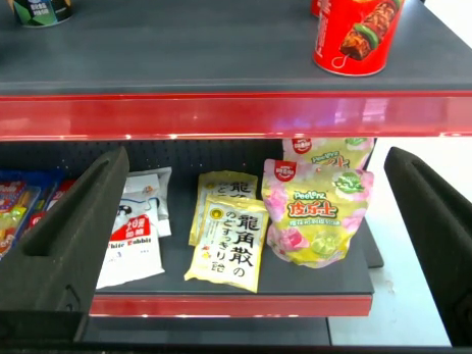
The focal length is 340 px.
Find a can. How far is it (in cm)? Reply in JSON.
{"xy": [360, 8], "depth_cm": 25.5}
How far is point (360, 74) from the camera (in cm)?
29.5
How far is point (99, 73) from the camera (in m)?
0.313
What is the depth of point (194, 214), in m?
0.749
